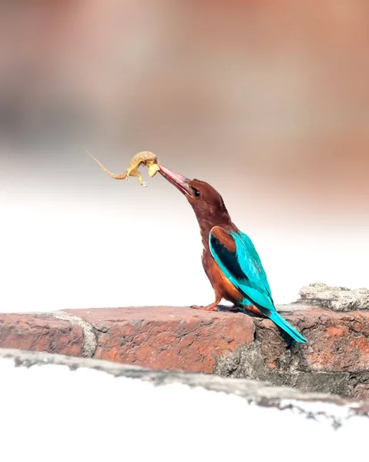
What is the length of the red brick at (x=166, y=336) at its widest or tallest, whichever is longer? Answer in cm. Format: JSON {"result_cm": 18.7}
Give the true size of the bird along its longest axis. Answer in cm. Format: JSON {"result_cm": 27.5}
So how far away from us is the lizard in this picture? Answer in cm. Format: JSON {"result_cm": 120.6}
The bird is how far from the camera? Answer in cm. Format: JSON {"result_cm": 112.8}
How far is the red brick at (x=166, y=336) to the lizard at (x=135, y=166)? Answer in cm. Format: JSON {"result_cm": 32.6}
